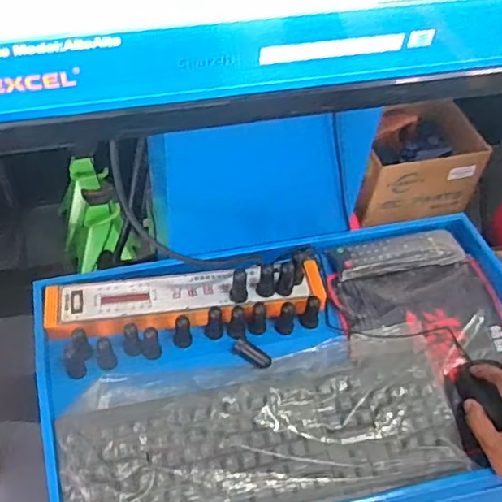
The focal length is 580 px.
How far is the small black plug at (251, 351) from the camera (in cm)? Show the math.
Opposite edges: (233, 342), (270, 366)
Real span across the line of sight ~ 5.2 cm
Span in pixels = sqrt((270 - 233)**2 + (366 - 342)**2) = 44 px
Distance = focal length * real span / span in pixels = 580 * 5.2 / 44 = 68.5 cm
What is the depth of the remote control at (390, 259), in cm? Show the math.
Opposite edges: (335, 265), (461, 246)
Real span across the line of sight ~ 17.2 cm
Span in pixels = sqrt((461 - 335)**2 + (265 - 246)**2) = 127 px
Distance = focal length * real span / span in pixels = 580 * 17.2 / 127 = 78.6 cm
